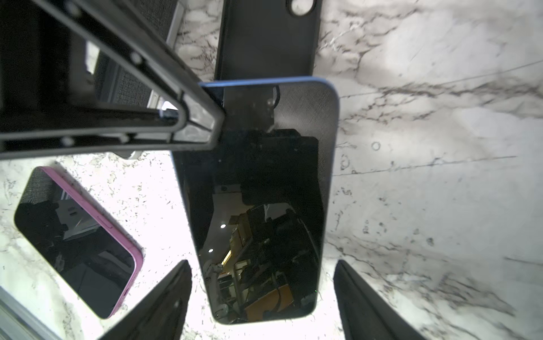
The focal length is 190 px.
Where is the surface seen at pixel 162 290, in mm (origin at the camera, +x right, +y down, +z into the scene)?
(-39, 45, 72)

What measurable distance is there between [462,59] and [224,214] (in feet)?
0.55

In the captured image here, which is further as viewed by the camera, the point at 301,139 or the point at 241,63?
the point at 241,63

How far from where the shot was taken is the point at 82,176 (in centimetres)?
18.9

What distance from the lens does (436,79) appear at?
0.12 metres

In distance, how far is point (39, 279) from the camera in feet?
0.66

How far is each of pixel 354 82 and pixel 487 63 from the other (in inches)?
2.95

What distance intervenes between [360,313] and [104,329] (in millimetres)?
238

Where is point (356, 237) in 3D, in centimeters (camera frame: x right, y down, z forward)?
(6.4, 4.8, 13.1)

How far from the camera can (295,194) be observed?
92mm

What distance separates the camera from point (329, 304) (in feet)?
0.44

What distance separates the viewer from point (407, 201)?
12.4cm

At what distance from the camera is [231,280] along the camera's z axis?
0.11m

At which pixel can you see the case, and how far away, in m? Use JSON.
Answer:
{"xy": [267, 38], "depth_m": 0.146}

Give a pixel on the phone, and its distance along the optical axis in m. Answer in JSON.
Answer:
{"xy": [258, 191], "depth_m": 0.091}

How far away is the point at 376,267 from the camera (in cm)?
12.8

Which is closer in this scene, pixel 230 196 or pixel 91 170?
pixel 230 196

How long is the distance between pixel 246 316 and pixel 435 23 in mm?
209

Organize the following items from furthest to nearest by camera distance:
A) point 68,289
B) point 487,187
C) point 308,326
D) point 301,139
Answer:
point 68,289
point 308,326
point 487,187
point 301,139
